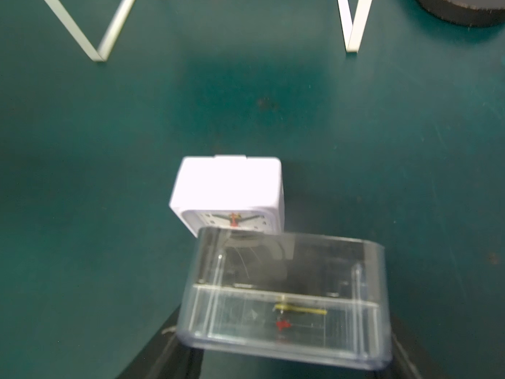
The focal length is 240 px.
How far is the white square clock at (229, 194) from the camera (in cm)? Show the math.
Physical size ≈ 6.4 cm
Opposite edges: (170, 197), (283, 192)
Size in pixels = sqrt((283 - 170)^2 + (197 - 192)^2) = 113 px
Depth = focal length * physical size / size in pixels = 240 * 6.4 / 113 = 13.6 cm
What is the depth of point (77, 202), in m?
0.206
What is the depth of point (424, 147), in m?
0.217
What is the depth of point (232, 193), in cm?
13.7
